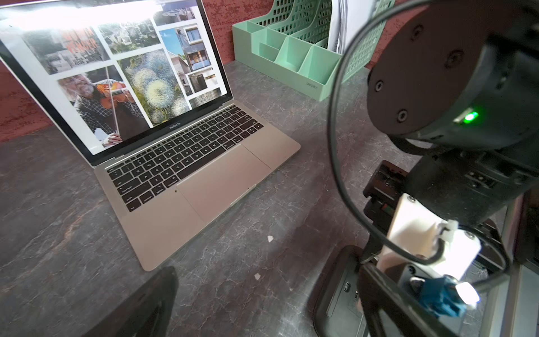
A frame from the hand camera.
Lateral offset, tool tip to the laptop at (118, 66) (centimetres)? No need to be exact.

left: 25 cm

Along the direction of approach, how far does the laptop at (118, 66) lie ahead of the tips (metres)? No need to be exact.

approximately 0.29 m

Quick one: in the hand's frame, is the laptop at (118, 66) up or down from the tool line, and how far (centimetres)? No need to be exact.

up: 9 cm

